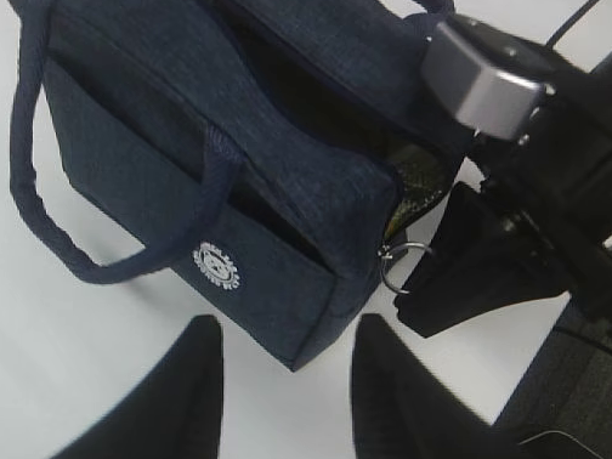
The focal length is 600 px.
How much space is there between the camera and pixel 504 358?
1.267 ft

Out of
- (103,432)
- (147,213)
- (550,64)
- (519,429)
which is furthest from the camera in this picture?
(519,429)

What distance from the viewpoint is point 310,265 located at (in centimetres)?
23.9

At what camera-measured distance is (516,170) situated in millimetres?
230

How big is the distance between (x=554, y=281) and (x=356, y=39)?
0.433ft

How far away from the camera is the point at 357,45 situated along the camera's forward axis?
0.881 feet

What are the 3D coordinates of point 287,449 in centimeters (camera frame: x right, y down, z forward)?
(-1.1, 12.8, 35.5)

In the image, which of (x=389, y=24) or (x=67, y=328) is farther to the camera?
(x=67, y=328)

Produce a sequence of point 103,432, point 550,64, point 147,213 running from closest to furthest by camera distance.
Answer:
point 103,432, point 550,64, point 147,213

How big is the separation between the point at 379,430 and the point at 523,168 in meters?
0.161

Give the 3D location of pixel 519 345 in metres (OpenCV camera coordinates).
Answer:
(0.134, 0.073, 0.390)

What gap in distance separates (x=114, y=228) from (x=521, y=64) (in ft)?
0.952

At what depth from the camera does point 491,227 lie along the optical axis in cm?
23.4

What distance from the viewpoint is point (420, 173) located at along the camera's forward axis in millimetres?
264

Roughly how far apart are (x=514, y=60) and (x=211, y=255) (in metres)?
0.156

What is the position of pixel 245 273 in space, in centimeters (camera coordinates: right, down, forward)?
(-2.8, 2.1, 27.7)

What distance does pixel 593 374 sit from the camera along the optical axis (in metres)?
1.052

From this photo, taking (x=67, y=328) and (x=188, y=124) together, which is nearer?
(x=188, y=124)

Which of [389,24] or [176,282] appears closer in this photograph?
[389,24]

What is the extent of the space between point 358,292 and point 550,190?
83 mm

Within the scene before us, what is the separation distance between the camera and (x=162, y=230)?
1.118 feet

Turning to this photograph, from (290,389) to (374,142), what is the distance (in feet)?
0.574

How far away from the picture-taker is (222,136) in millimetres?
226
